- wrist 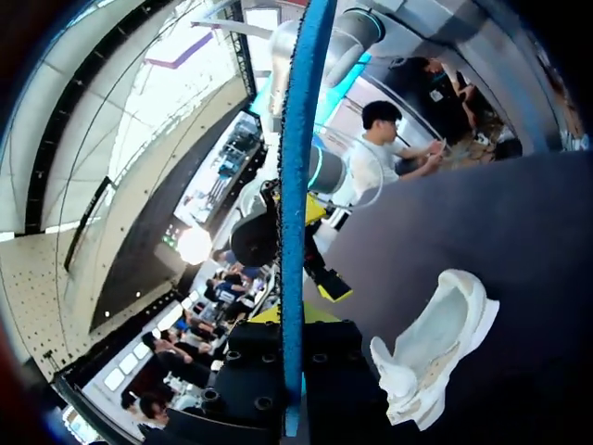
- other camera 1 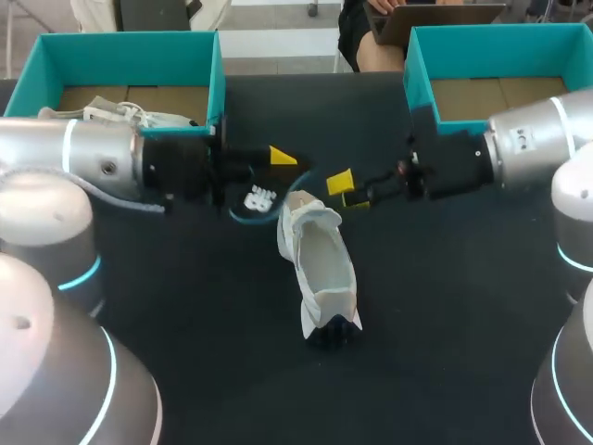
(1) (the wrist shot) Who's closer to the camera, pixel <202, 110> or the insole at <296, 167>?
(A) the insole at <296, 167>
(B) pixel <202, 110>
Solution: A
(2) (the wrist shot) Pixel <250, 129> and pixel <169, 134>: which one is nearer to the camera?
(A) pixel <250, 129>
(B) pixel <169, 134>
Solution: B
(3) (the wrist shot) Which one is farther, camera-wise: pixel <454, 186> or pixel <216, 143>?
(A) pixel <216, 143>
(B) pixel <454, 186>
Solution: A
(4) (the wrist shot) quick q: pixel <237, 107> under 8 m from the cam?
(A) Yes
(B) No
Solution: A
